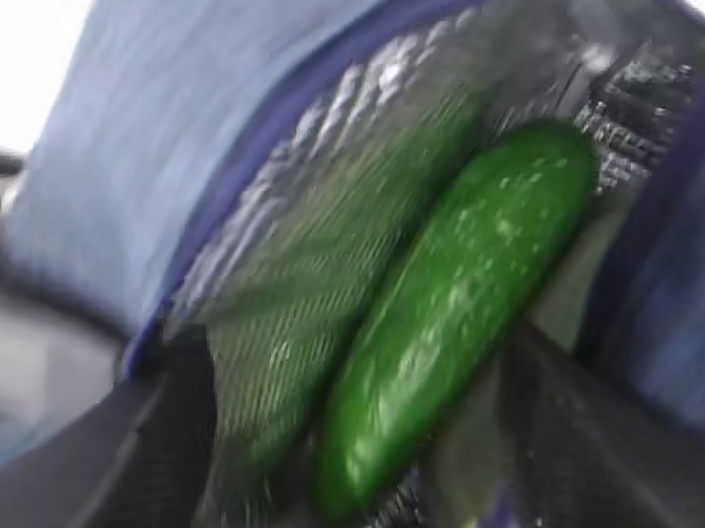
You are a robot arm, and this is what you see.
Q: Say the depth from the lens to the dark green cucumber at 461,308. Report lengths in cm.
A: 11.1 cm
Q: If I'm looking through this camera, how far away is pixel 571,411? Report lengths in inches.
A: 3.4 in
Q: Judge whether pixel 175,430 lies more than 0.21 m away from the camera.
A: nope
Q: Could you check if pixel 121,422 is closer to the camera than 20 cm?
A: yep
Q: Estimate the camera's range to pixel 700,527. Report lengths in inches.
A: 2.5 in
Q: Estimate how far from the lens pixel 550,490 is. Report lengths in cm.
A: 9.2 cm
